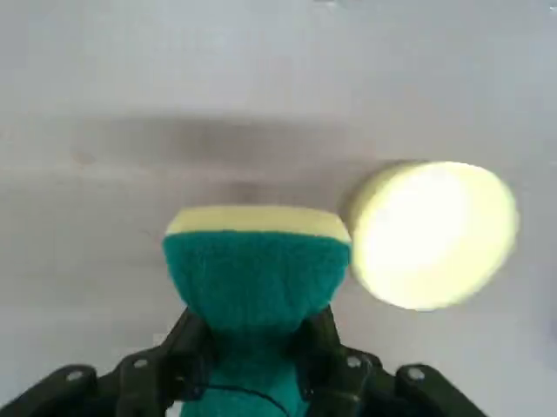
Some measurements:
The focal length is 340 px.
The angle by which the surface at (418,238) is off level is 4°.
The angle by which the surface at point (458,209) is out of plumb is 49°.
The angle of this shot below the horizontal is 67°.
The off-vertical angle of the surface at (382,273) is 35°.
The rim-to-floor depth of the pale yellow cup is 3.1 centimetres.
